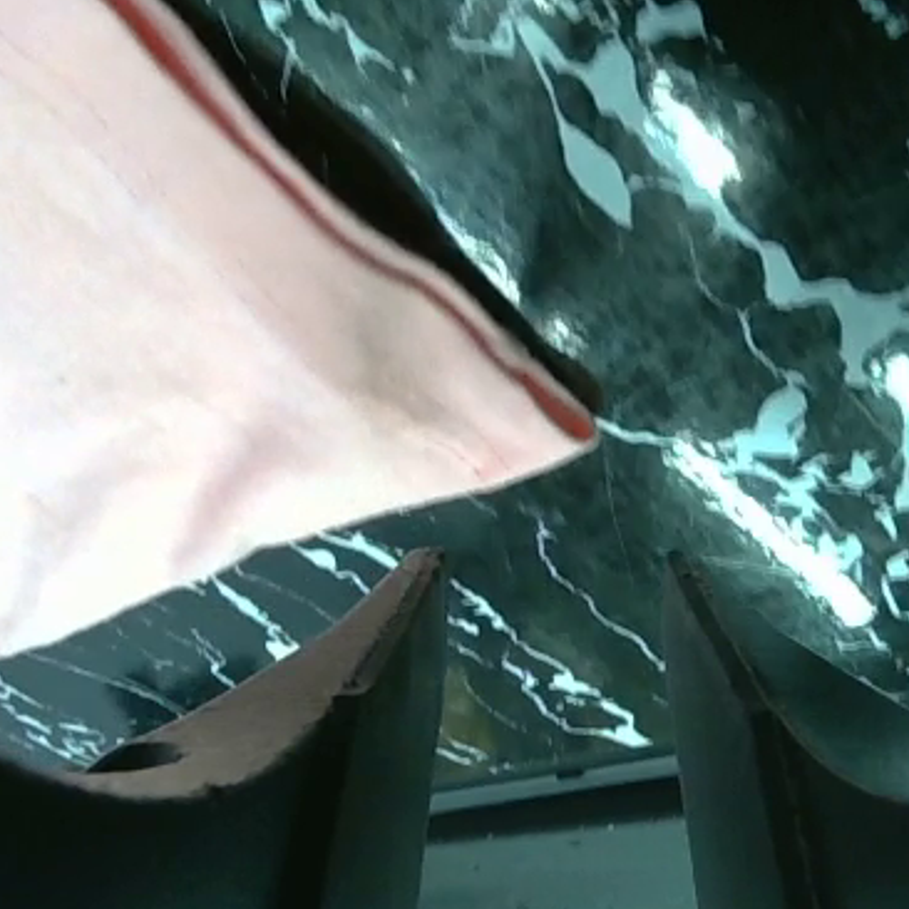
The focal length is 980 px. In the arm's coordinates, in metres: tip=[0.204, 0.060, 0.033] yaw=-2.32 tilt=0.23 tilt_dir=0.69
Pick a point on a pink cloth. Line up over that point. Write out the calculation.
Pink cloth: pixel (88, 356)
Where the gripper would land: (587, 450)
Error right in the image ≈ -0.095 m
Error up in the image ≈ 0.002 m
Image right, in the arm's axes = (cos(yaw), sin(yaw)) = (cos(-2.32), sin(-2.32)) = (-0.681, -0.732)
Image up, in the arm's axes = (-sin(yaw), cos(yaw)) = (0.732, -0.681)
Move = error right × image right + error up × image up = -0.095 × (-0.681, -0.732) + 0.002 × (0.732, -0.681) = (0.066, 0.068) m
Target = tip + move = (0.204, 0.060) + (0.066, 0.068) = (0.270, 0.128) m
Distance to move = √(0.066² + 0.068²) = 0.095 m
Lined up before the move (within 0.02 m)? 0.095 ≥ 0.02, so no
